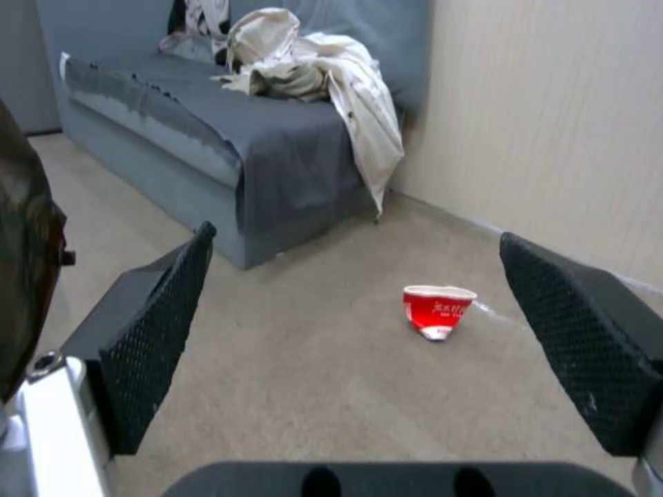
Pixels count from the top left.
* **the crushed cup camera distance:** 72.8 centimeters.
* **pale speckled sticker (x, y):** Pale speckled sticker not found.
* **far object the point at <146, 214> vs the point at <484, 346>:** The point at <146, 214>.
